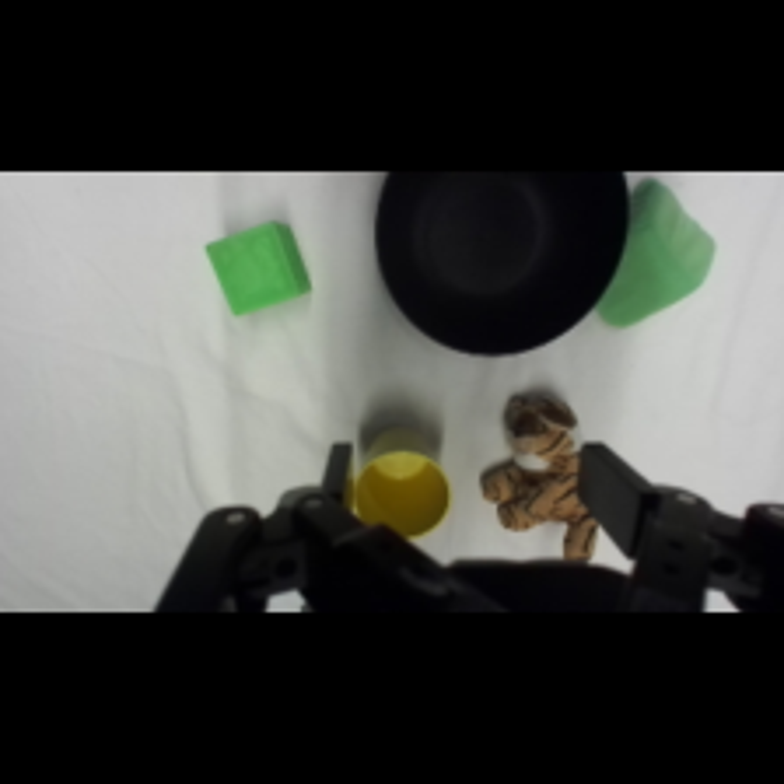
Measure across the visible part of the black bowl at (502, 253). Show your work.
True size ≈ 16.8 cm
Opposite edges: (379, 264), (617, 264)
Size in pixels = 617 − 379 = 238 px
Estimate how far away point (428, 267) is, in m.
0.356
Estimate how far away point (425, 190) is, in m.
0.335
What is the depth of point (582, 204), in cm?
31.2
